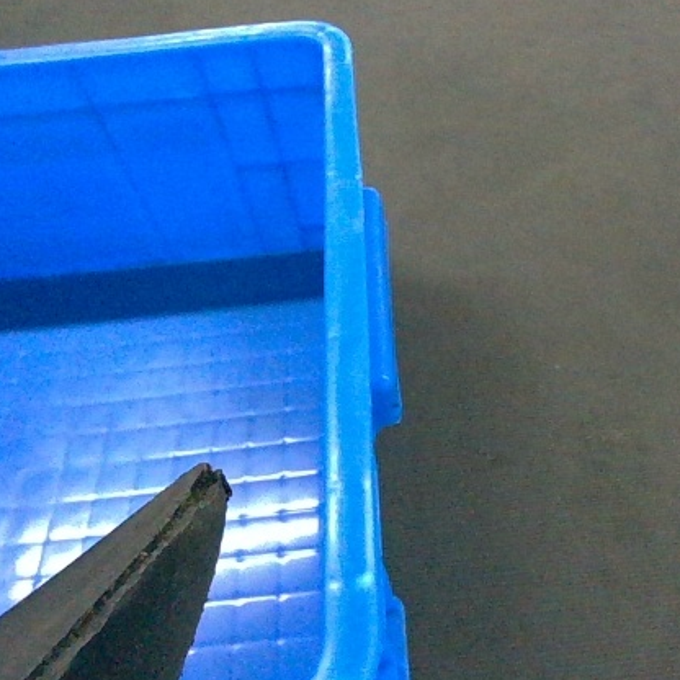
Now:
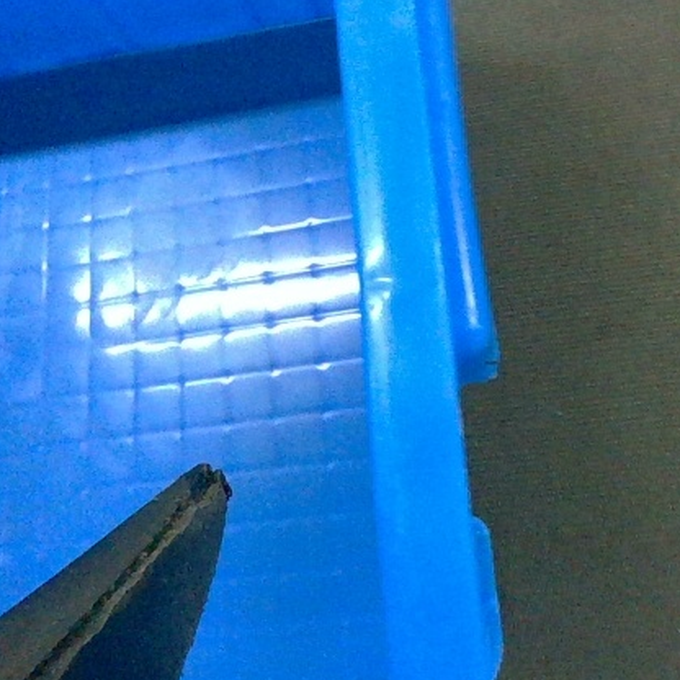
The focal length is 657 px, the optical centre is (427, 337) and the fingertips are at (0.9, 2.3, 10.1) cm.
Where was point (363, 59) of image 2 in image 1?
[335, 238]
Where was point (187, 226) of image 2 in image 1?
[190, 381]
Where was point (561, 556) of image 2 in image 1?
[461, 634]
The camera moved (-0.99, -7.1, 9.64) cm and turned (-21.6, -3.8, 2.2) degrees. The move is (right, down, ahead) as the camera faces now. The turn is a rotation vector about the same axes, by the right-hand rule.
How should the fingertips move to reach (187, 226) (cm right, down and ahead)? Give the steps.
Same point in image 1: (190, 381)
Lens distortion: small
With the camera's turn undone = (190, 381) rotated by (21.6, 3.8, -2.2) degrees = (226, 137)
Shift in y = 137 − 226 = -89 px
Pixels from centre = 137 − 337 = -200 px
Depth = (focal length × move down − pixels from centre × move ahead) ÷ shift = (657 × (-7.1) − (-200) × 9.64) ÷ (-89) = (-4664.7 − (-1928)) ÷ (-89) = -2736.7 ÷ (-89) = 30.7 cm
Right of the camera = (x − centre x) × depth ÷ focal length = (187 − 427) × 30.7 ÷ 657 = -11.2 cm
Down from the camera = (y − centre y) × depth ÷ focal length = (226 − 337) × 30.7 ÷ 657 = -5.2 cm
From the fingertips = (right, down, depth) − fingertips = (-11.2, -5.2, 30.7) − (0.9, 2.3, 10.1) = (-12.1, -7.5, 20.6) cm
Is that point where the fingertips would close? no
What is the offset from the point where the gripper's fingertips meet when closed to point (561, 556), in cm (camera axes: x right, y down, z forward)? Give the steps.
Same point in image 1: (461, 634)
Lens distortion: small
With the camera's turn undone = (461, 634) rotated by (21.6, 3.8, -2.2) degrees = (506, 367)
Shift in y = 367 − 556 = -189 px
Pixels from centre = 367 − 337 = 30 px
Depth = (focal length × move down − pixels from centre × move ahead) ÷ shift = (657 × (-7.1) − 30 × 9.64) ÷ (-189) = (-4664.7 − 289.2) ÷ (-189) = -4953.9 ÷ (-189) = 26.2 cm
Right of the camera = (x − centre x) × depth ÷ focal length = (561 − 427) × 26.2 ÷ 657 = 5.3 cm
Down from the camera = (y − centre y) × depth ÷ focal length = (556 − 337) × 26.2 ÷ 657 = 8.7 cm
From the fingertips = (right, down, depth) − fingertips = (5.3, 8.7, 26.2) − (0.9, 2.3, 10.1) = (4.4, 6.4, 16.1) cm
Is that point where the fingertips would close? no
